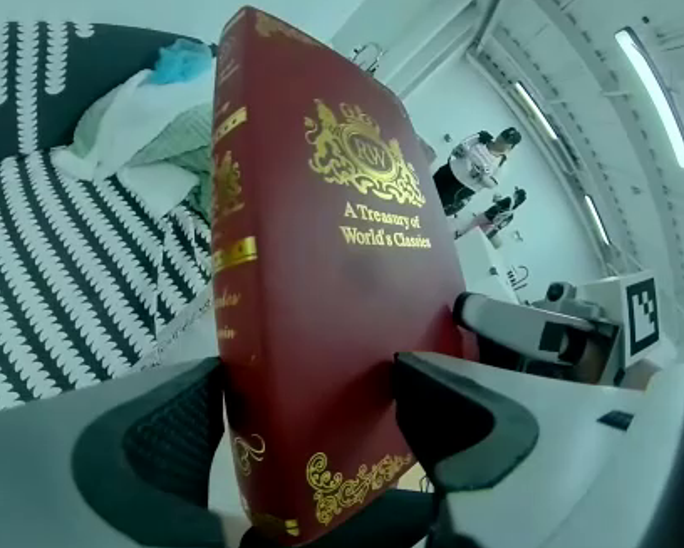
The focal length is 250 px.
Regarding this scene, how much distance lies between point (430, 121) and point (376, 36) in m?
2.847

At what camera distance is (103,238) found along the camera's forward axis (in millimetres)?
372

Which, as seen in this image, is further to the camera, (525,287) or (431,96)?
(525,287)

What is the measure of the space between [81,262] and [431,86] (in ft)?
17.217

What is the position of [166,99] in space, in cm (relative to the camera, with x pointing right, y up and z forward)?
(-38.1, 37.8, 39.2)

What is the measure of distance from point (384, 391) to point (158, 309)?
0.507m

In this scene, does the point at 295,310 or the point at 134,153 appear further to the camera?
the point at 134,153

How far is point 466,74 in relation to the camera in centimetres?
361.5

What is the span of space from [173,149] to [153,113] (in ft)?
0.331

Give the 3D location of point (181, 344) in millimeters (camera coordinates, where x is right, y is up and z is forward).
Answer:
(-351, -169, 498)

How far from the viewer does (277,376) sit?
0.232 feet

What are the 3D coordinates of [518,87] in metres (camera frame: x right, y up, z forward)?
(3.250, 3.093, 3.311)

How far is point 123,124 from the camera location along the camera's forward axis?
372 millimetres

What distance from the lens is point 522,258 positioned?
4186mm

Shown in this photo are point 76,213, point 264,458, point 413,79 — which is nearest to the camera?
point 264,458

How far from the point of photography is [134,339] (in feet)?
1.234

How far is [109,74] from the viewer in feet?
1.067

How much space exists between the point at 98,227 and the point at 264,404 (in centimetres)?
57.3

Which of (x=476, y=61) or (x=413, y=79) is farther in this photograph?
(x=476, y=61)

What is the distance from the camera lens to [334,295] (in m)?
0.089

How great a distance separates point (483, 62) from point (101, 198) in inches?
227.78

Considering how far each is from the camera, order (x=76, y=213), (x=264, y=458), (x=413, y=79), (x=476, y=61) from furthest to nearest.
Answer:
(x=476, y=61)
(x=413, y=79)
(x=76, y=213)
(x=264, y=458)

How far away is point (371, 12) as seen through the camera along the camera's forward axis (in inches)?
47.69
